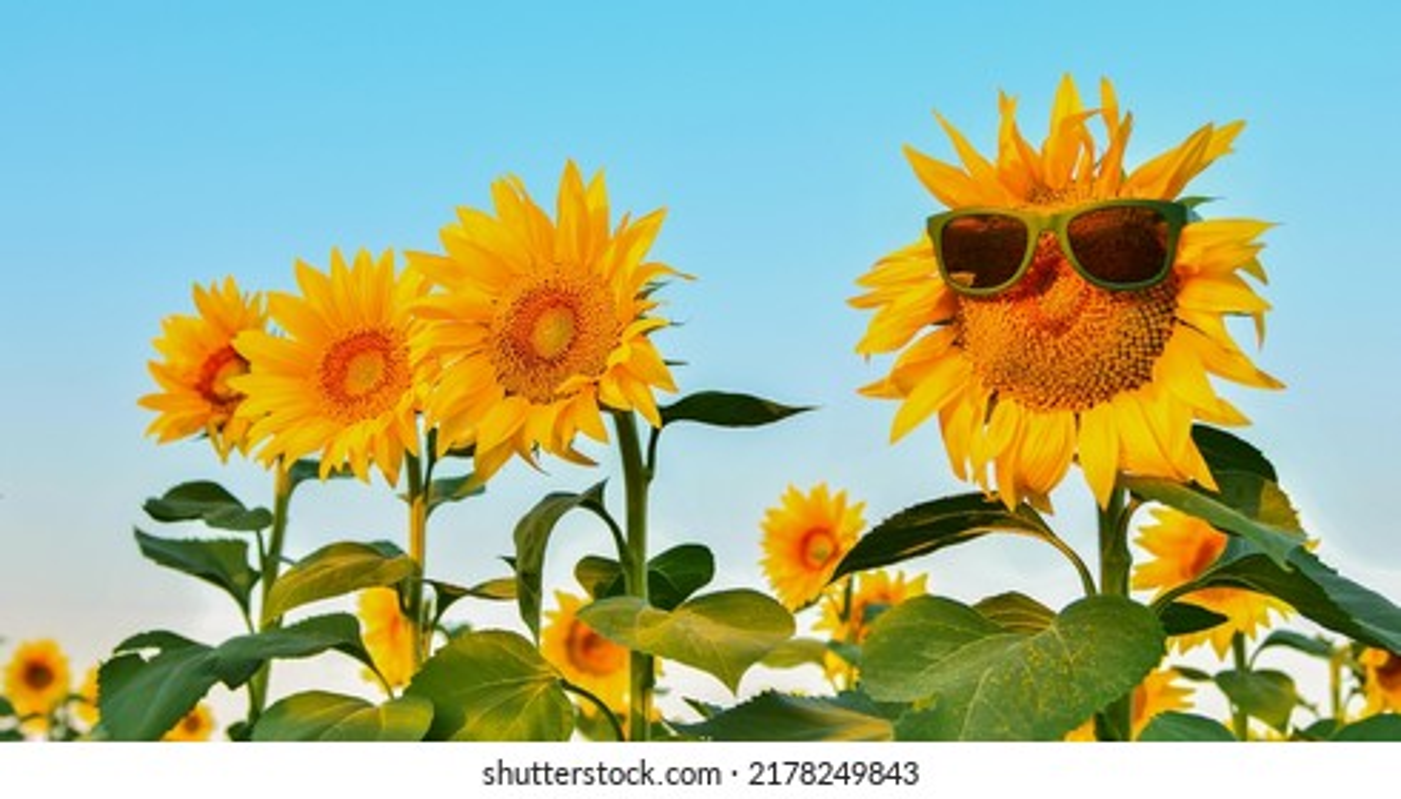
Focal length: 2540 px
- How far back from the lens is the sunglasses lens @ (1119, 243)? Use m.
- 1.41 m
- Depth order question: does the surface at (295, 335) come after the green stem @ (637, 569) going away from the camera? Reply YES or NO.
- YES
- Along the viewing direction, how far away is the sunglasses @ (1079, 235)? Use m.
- 1.41 m
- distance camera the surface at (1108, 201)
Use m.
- 1.40 m
